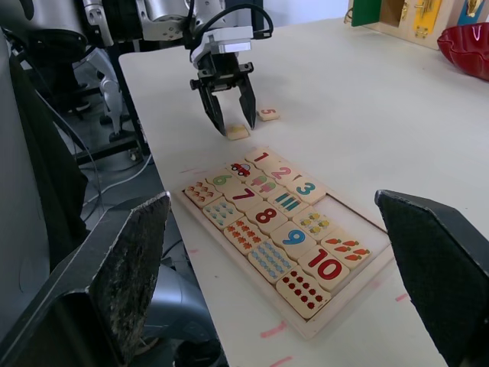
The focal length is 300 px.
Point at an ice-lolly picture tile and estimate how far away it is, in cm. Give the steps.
Location: (267, 258)
Opposite edges: (257, 245), (284, 274)
Apparent size = √((284 − 257)² + (274 − 245)²) = 40 px
Physical size ≈ 3.4 cm
Depth = focal length × physical size ÷ apparent size = 300 × 3.4 ÷ 40 = 25.5 cm
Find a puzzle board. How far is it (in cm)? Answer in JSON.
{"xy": [309, 251], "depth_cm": 25.4}
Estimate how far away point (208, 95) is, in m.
0.397
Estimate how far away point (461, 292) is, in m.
0.064
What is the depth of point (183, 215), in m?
0.303
